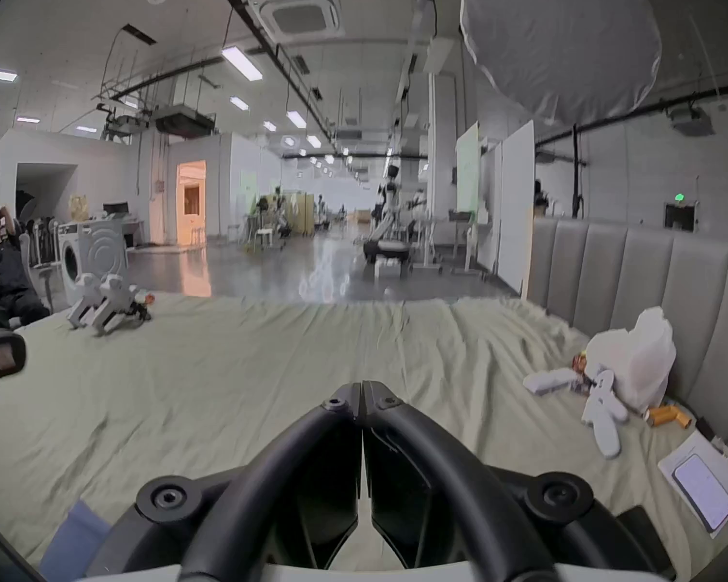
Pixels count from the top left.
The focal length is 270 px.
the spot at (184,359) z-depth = 58 centimeters
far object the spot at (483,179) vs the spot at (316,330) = the spot at (483,179)
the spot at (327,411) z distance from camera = 8 centimeters
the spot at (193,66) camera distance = 323 centimeters
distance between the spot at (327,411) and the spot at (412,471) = 3 centimeters
